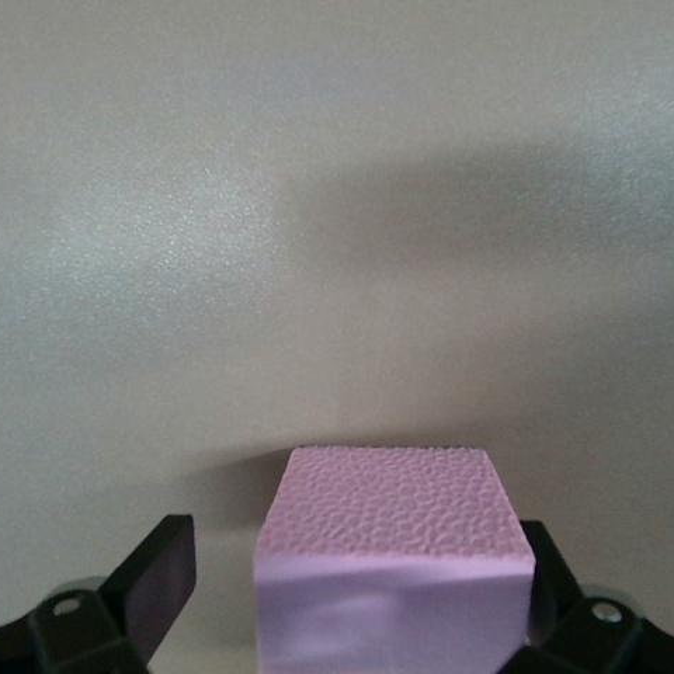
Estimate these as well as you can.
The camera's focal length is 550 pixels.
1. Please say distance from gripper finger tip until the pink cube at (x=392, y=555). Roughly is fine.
about 0.05 m
